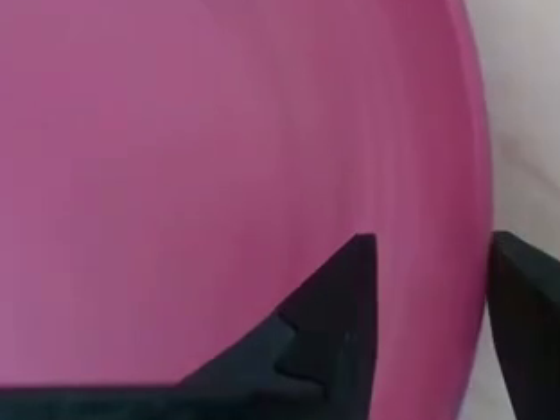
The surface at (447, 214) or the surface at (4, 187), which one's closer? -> The surface at (447, 214)
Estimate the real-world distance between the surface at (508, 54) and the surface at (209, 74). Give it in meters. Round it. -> 0.07 meters
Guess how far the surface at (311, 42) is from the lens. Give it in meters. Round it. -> 0.14 meters
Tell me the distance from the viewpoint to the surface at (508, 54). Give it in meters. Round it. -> 0.12 meters
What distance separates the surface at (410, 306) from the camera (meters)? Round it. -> 0.13 meters
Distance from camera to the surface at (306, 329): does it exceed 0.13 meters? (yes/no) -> No
